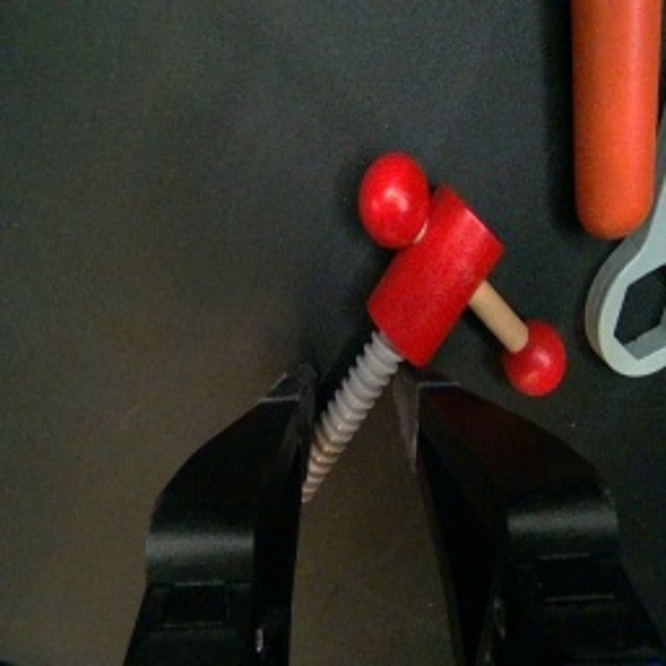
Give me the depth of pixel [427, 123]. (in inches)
4.5 inches
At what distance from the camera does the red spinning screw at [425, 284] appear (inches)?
4.2 inches
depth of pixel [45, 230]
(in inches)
4.7 inches
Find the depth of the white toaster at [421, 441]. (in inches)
white toaster not found
